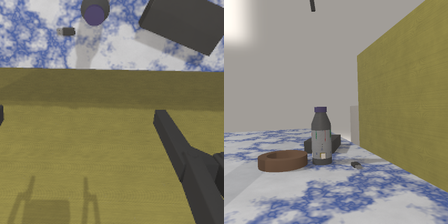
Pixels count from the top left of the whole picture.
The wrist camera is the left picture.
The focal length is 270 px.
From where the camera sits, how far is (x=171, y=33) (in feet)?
1.65

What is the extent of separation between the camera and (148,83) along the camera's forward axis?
1.09 m

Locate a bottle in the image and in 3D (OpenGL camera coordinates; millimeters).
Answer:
(96, 6), at (-23, 156, -376)

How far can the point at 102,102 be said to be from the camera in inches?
37.77

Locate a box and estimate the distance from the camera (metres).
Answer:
(185,18), 0.488 metres

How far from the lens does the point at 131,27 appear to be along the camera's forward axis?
53.0cm

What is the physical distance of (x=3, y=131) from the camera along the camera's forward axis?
31.50 inches

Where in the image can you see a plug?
[67, 31]

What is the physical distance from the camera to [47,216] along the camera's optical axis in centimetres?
58.7

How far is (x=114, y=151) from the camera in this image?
761 mm
